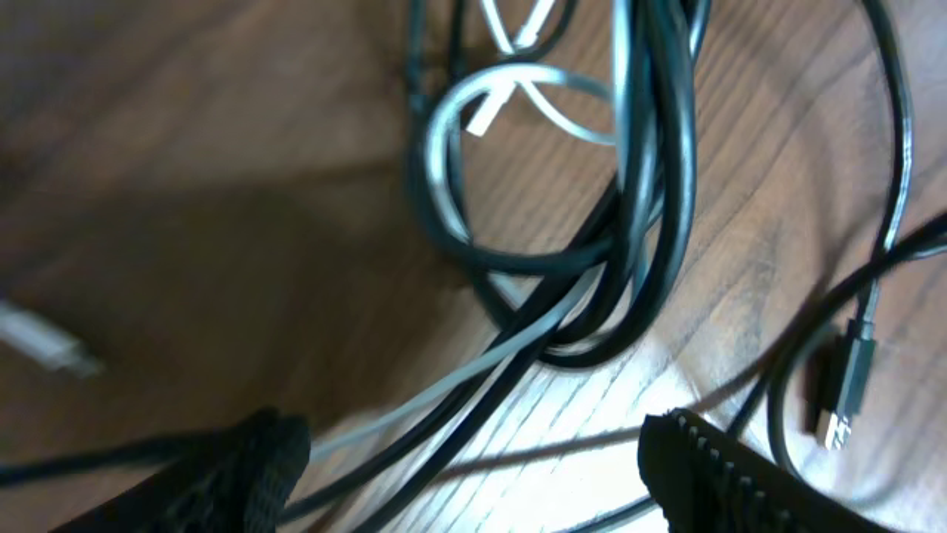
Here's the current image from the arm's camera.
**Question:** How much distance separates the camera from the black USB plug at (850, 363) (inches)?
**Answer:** 6.5in

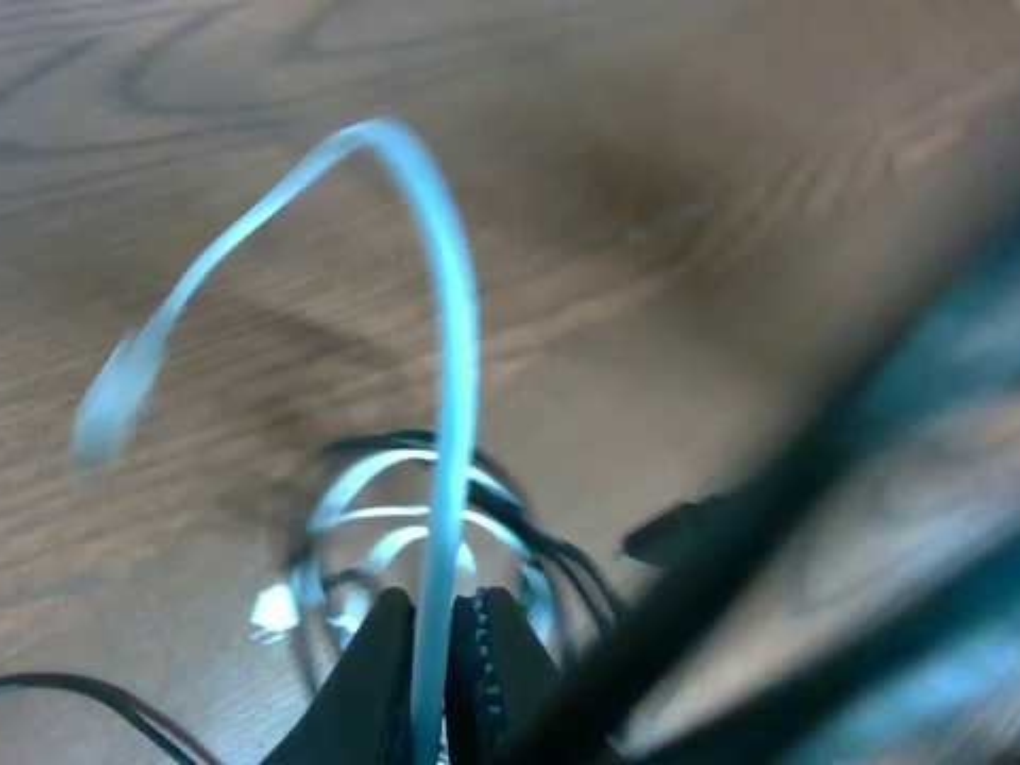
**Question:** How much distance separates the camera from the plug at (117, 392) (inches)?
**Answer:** 14.0in

